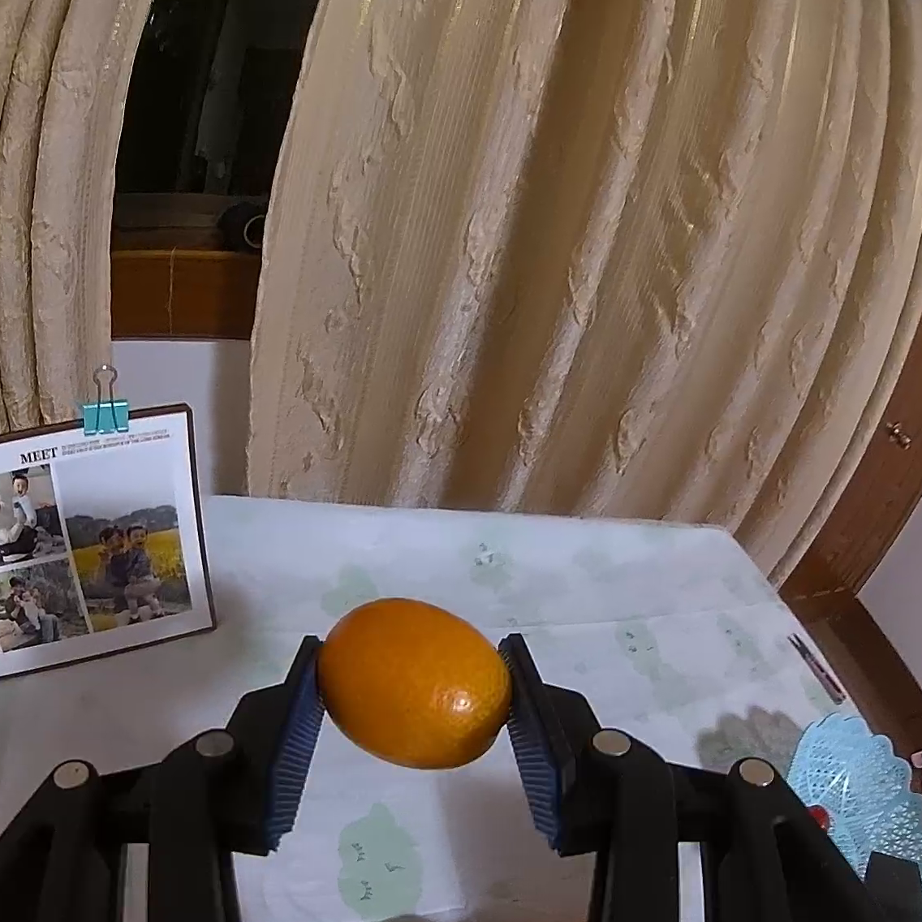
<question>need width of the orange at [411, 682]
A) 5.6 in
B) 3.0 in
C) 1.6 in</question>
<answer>C)</answer>
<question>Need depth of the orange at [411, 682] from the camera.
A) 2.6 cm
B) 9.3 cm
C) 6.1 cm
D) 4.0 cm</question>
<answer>B)</answer>
